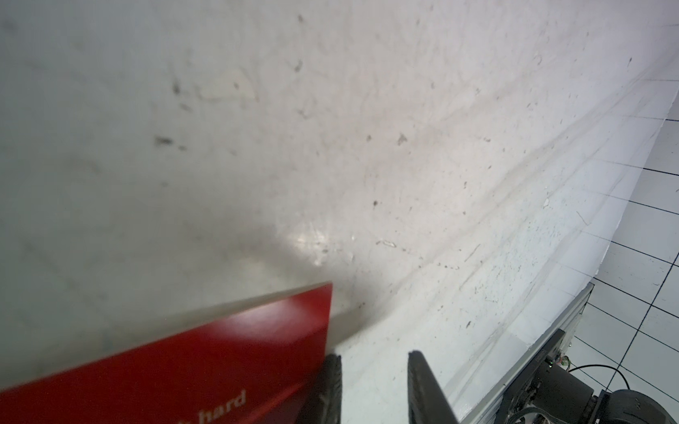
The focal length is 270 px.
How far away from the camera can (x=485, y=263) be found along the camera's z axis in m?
0.145

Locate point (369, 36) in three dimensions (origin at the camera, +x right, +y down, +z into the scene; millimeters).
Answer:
(7, -38, 61)

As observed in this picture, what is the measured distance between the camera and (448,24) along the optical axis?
7.2 centimetres

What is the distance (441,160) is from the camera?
0.090m

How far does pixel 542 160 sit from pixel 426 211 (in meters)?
0.099

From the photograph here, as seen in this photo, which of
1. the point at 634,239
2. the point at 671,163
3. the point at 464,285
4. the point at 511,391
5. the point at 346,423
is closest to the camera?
the point at 346,423

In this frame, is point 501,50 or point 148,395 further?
point 501,50

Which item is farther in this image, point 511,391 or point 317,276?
point 511,391

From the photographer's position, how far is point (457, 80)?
81 mm

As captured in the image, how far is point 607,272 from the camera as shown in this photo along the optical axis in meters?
0.500

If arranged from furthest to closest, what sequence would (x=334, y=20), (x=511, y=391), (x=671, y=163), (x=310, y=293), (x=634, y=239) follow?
(x=634, y=239) → (x=671, y=163) → (x=511, y=391) → (x=310, y=293) → (x=334, y=20)

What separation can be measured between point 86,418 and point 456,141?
11.1 cm

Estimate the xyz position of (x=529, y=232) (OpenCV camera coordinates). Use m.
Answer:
(0.129, 0.013, 0.172)

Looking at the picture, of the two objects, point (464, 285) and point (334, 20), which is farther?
point (464, 285)

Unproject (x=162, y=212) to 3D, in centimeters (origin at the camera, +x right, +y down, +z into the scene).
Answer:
(-3.1, 0.0, 5.3)

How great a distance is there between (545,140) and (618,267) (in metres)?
0.581

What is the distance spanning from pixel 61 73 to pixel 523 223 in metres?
0.193

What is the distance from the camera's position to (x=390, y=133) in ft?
0.244

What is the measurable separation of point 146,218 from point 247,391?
51 mm

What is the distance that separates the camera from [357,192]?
75 mm

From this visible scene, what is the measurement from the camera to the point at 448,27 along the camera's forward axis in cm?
7.2

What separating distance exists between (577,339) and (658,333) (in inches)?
5.47

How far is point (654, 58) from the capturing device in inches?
8.64
